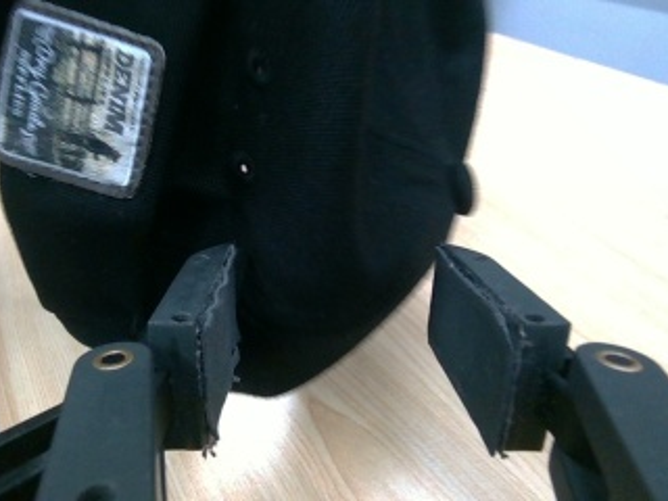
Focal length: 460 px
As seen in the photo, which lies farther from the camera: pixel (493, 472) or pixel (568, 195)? Pixel (568, 195), I'd say.
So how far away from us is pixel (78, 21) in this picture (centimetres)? Its depth is about 7.9 centimeters.
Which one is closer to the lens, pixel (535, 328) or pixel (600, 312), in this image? Closer: pixel (535, 328)
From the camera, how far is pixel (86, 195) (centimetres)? Roughly 8.9 centimeters from the viewpoint.
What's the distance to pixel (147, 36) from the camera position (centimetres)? Somewhere near 9.3 centimeters.
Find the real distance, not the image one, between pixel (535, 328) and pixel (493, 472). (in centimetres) They're about 14.4 centimeters apart.
